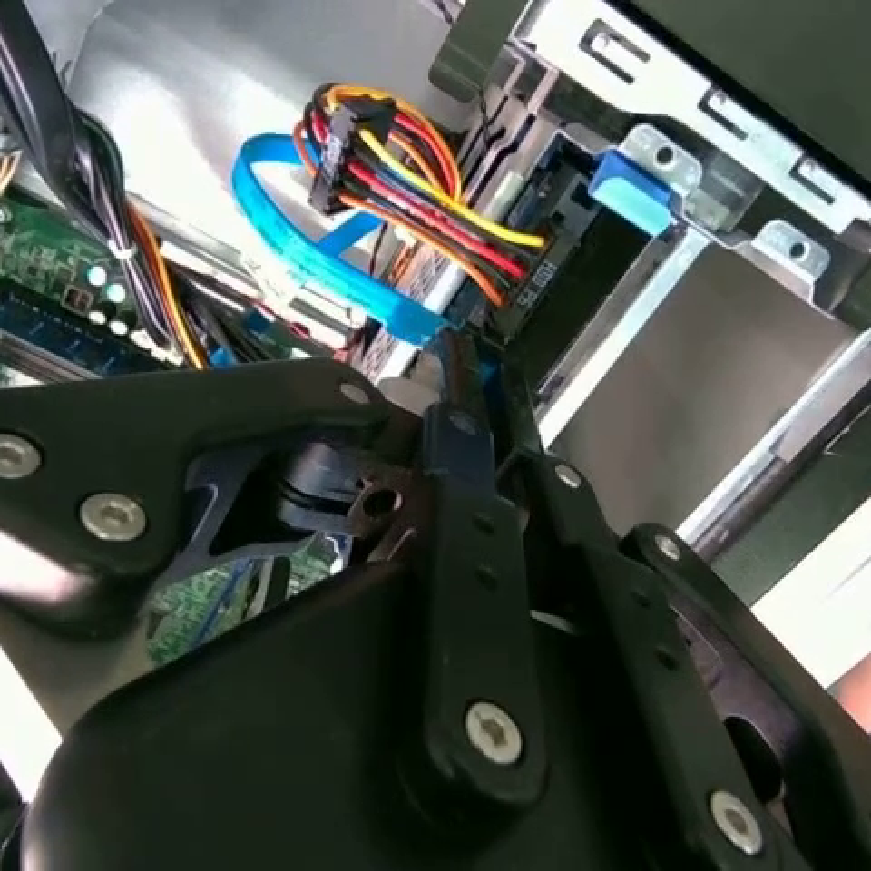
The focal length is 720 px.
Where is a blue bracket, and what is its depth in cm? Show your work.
Location: (625, 189)
Edge pixels: (597, 169), (672, 220)
Apparent size = √((672 - 597)² + (220 - 169)²) = 91 px
True size ≈ 1.8 cm
Depth = focal length × true size / apparent size = 720 × 1.8 / 91 = 14.2 cm
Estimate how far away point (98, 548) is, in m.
0.07
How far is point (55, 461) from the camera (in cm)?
7.6
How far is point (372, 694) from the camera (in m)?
0.07
